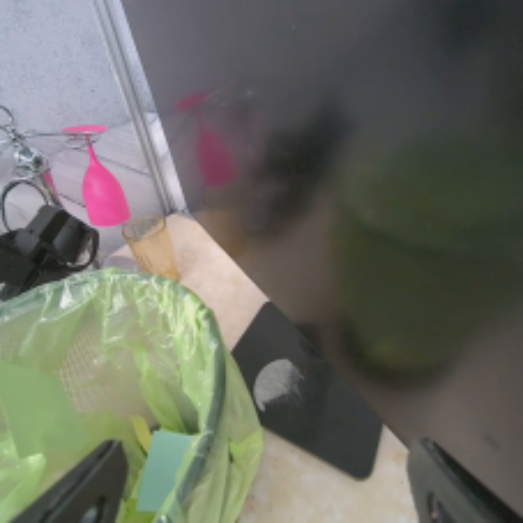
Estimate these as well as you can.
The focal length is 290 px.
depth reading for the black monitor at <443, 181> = 11.5 cm.
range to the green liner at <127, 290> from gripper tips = 21.0 cm.
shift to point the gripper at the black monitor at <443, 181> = 6.8 cm right / 6.6 cm up.
